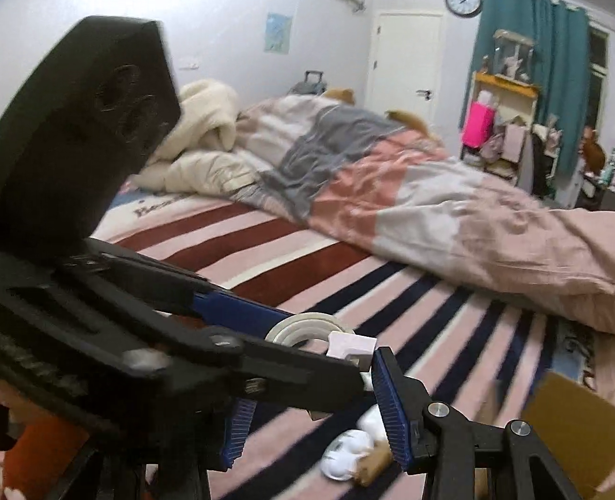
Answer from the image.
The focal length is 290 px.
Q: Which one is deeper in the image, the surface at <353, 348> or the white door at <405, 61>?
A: the white door at <405, 61>
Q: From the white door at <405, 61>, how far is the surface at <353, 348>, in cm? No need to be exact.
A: I get 349 cm.
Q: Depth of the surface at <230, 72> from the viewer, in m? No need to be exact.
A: About 2.01 m.
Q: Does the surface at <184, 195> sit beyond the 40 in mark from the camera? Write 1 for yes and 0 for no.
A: 0
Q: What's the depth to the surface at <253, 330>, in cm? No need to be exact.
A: 12 cm.
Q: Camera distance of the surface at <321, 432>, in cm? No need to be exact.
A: About 25 cm.
